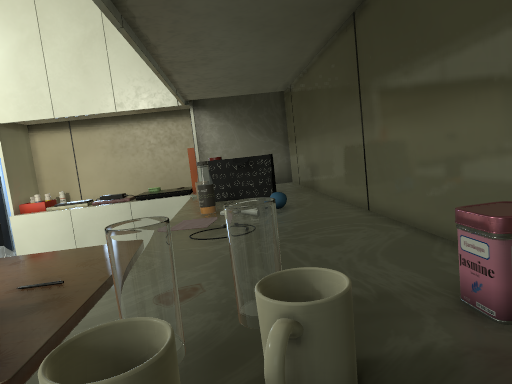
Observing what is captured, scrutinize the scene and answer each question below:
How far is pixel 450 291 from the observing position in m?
0.459

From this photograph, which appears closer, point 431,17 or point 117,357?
point 117,357

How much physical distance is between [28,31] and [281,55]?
5.252ft

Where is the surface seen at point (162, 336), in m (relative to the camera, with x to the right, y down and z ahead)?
(-0.067, 0.103, 0.249)

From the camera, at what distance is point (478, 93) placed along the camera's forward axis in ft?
1.821

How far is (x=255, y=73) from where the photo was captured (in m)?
1.610

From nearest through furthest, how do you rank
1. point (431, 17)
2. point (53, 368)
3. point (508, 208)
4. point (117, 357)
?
point (53, 368), point (117, 357), point (508, 208), point (431, 17)

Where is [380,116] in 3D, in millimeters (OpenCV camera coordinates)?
(324, -196, 907)

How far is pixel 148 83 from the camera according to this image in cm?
209.1

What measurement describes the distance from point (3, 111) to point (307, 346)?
7.904 ft

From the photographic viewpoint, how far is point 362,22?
0.947 metres

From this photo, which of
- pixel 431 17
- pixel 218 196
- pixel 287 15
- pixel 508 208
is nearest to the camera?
pixel 508 208

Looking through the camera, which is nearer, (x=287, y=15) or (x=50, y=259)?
(x=287, y=15)

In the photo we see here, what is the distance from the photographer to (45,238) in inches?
83.81

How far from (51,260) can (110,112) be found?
1046mm

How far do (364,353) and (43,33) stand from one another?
7.853 feet

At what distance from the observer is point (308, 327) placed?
10.04 inches

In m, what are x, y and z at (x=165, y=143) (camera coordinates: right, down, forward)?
(-0.639, -0.342, 2.462)

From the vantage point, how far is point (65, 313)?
82.2 cm

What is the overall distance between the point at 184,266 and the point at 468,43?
63.8cm

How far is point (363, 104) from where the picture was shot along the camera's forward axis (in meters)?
1.005

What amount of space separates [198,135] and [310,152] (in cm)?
81.6
